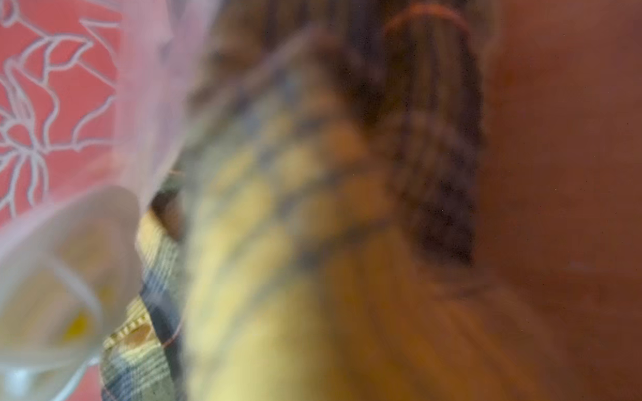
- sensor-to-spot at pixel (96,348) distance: 99mm
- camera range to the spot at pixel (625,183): 76mm
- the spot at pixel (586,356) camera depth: 78mm
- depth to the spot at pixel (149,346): 197mm
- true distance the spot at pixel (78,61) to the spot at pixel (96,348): 633mm
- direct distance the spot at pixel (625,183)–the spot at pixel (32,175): 691mm
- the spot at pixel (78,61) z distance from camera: 582mm
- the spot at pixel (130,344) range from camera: 206mm
